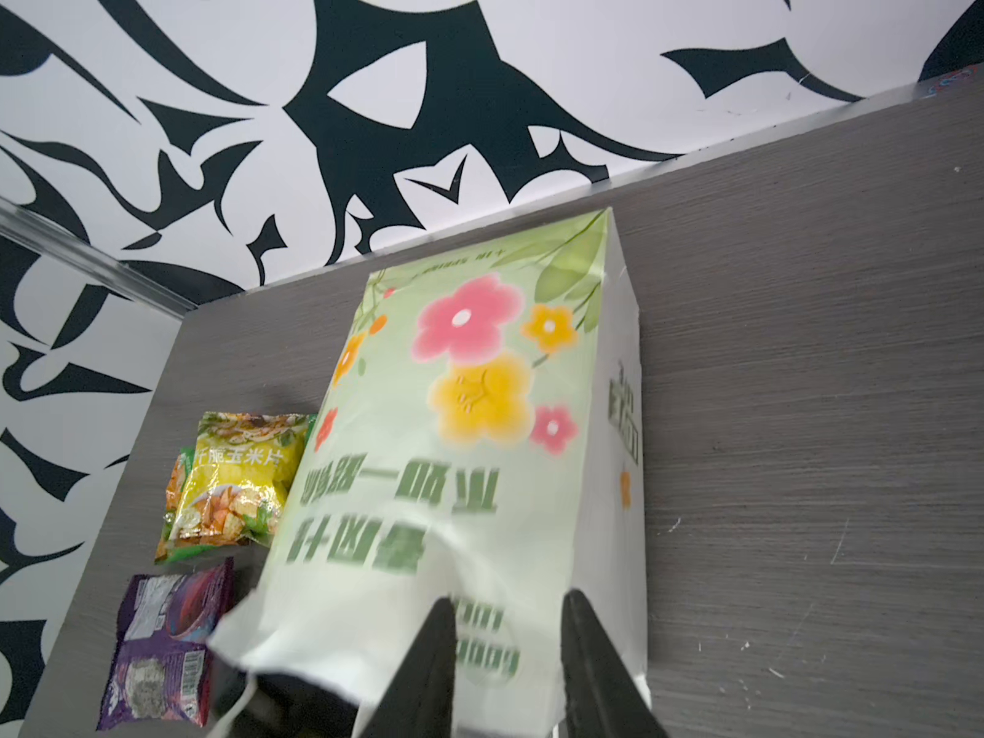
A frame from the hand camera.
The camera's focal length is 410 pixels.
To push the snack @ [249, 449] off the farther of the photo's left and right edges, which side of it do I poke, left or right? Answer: left
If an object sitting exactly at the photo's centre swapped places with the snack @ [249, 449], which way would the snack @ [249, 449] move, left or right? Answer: right
